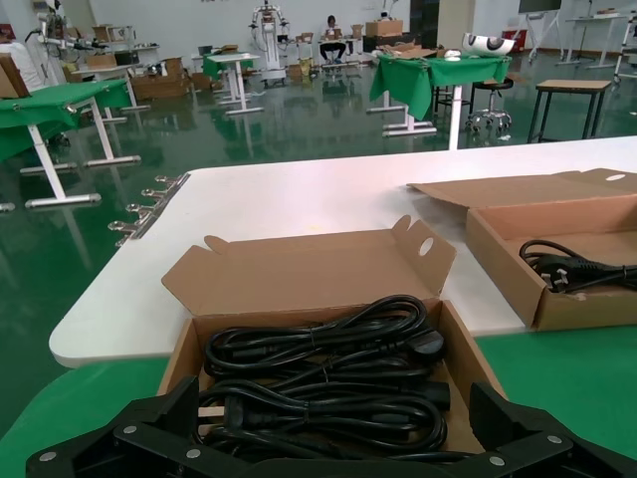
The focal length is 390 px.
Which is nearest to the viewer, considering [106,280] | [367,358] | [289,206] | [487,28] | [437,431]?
[437,431]

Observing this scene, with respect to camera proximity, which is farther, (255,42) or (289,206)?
(255,42)

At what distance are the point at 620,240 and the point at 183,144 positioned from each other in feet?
12.18

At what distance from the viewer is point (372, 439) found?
0.27 meters

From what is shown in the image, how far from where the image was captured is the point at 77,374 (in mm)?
359

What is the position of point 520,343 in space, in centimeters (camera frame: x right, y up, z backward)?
(18.5, -9.6, -35.0)

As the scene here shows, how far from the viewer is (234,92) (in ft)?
15.98

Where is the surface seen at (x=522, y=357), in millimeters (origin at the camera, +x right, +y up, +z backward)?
(180, -105, -337)

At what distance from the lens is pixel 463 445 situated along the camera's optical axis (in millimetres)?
271

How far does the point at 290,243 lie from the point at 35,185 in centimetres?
336.6

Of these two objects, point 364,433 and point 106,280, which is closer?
point 364,433

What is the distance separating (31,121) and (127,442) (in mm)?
2858

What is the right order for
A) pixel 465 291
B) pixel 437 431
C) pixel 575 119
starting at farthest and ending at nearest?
pixel 575 119
pixel 465 291
pixel 437 431

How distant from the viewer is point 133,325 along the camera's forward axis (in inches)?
16.20

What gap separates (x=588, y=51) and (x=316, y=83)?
3.72 meters

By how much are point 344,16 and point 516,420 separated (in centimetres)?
664.3

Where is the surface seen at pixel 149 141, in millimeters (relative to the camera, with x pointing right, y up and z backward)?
(-1664, 952, -3895)

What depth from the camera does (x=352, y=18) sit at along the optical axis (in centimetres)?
584.2

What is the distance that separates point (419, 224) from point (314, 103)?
4.72 meters

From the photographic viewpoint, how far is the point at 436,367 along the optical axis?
1.086ft

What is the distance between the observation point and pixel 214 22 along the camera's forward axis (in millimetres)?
5757

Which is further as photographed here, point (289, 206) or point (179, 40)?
point (179, 40)

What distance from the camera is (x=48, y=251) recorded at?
6.858 ft
